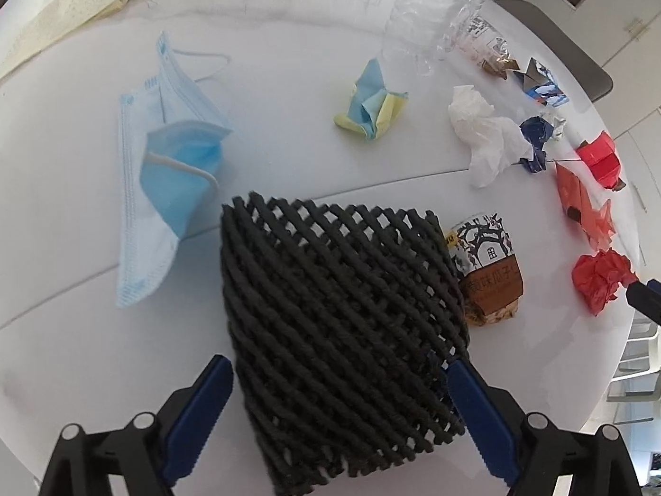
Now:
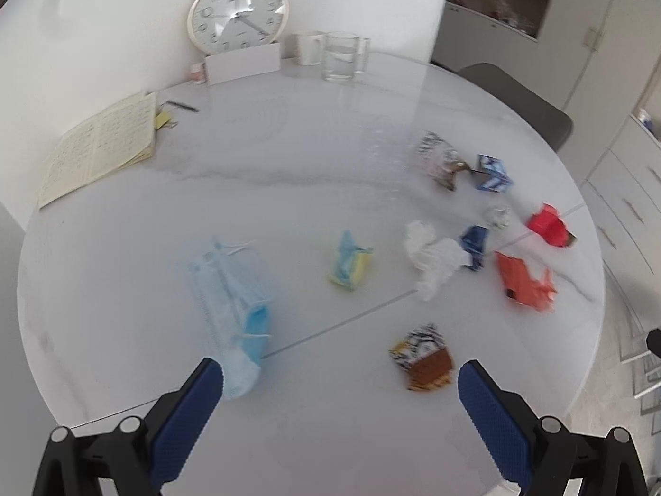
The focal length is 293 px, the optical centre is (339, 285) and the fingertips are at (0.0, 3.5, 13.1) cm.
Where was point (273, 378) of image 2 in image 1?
[204, 270]
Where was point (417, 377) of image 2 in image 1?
[474, 298]
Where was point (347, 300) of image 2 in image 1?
[361, 160]
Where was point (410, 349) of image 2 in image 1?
[466, 249]
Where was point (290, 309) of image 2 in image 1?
[266, 158]
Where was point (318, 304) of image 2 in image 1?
[315, 156]
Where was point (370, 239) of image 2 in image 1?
[400, 89]
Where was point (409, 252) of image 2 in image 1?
[461, 113]
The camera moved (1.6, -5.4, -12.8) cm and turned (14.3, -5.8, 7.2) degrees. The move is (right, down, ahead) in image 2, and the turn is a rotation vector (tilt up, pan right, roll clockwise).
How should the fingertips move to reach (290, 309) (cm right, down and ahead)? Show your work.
Same point in image 1: (266, 158)
Lens distortion: too large to triangulate
Depth ~ 29.9 cm
Right of the camera = (x - centre x) * depth / focal length = (290 - 339) * 29.9 / 293 = -5.0 cm
Down from the camera = (y - centre y) * depth / focal length = (309 - 285) * 29.9 / 293 = 2.4 cm
Offset = (right, down, depth) - fingertips = (-5.0, 2.4, 29.9) - (0.0, 3.5, 13.1) = (-5.0, -1.1, 16.8) cm
Would closing now pinch that exact spot? no
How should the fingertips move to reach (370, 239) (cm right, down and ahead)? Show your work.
Same point in image 1: (400, 89)
Lens distortion: too large to triangulate
Depth ~ 35.1 cm
Right of the camera = (x - centre x) * depth / focal length = (370 - 339) * 35.1 / 293 = 3.7 cm
Down from the camera = (y - centre y) * depth / focal length = (239 - 285) * 35.1 / 293 = -5.5 cm
Offset = (right, down, depth) - fingertips = (3.7, -5.5, 35.1) - (0.0, 3.5, 13.1) = (3.7, -9.0, 22.0) cm
Would closing now pinch that exact spot? no
